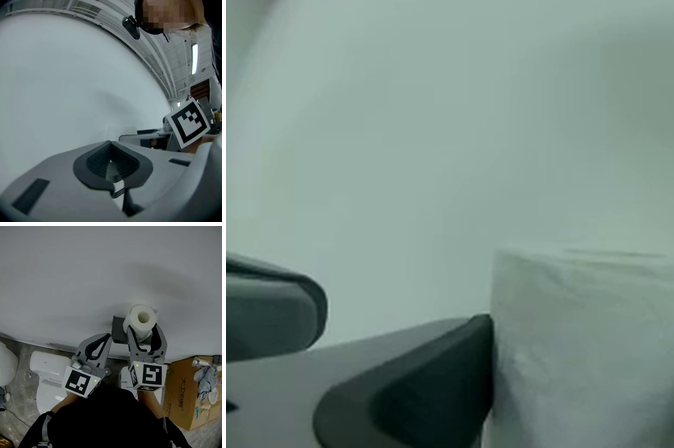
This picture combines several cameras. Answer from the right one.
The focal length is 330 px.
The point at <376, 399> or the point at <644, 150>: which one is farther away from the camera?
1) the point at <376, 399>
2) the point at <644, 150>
2
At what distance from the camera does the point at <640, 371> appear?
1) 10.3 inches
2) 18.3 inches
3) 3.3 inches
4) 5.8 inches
3
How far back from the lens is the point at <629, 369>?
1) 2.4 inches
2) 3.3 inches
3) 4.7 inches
2
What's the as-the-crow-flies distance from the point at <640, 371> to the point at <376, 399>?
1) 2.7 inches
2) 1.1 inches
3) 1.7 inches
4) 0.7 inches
1
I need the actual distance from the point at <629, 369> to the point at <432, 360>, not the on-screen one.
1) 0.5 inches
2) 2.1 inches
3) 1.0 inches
2
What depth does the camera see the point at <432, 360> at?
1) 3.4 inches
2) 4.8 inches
1
